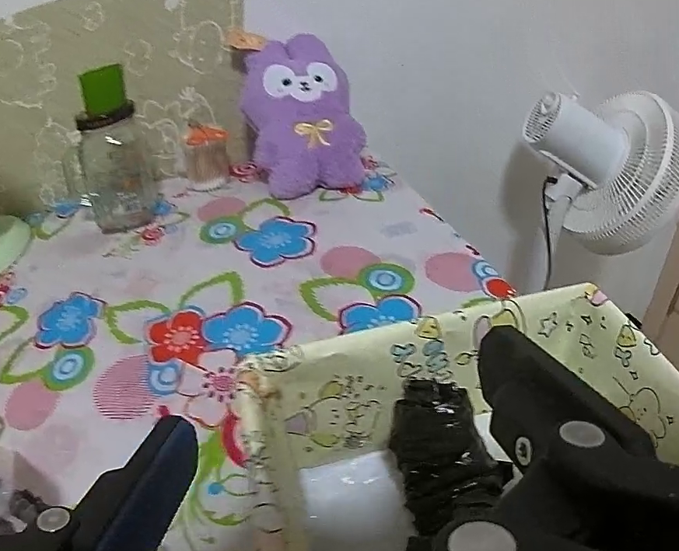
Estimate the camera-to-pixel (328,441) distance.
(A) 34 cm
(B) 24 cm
B
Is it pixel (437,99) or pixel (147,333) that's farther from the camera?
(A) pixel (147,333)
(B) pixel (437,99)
B
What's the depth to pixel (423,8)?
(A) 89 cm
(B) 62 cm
B
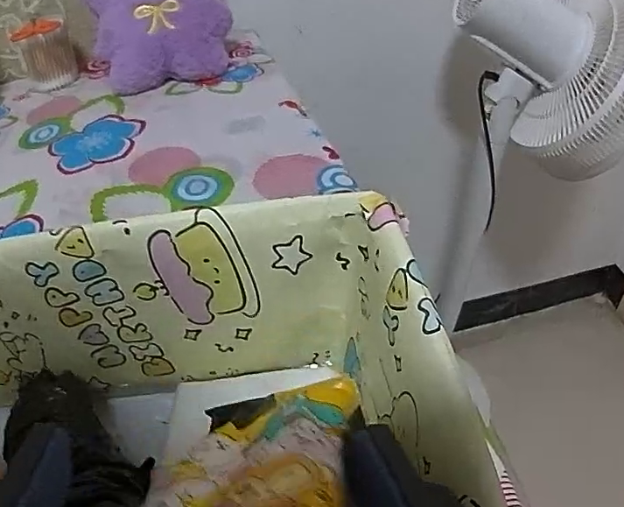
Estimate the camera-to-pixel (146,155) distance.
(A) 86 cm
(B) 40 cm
B
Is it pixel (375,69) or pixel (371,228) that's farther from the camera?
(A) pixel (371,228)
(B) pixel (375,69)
B
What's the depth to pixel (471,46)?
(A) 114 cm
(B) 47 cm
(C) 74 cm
C
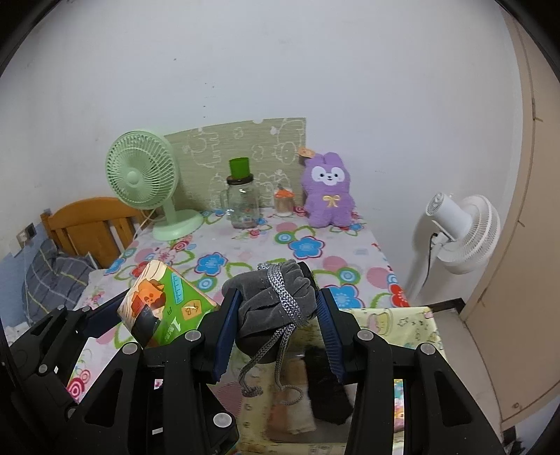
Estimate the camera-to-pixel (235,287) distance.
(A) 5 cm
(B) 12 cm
B
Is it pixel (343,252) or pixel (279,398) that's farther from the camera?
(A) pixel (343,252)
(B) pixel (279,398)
A
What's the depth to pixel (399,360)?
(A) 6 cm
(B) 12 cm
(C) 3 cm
A
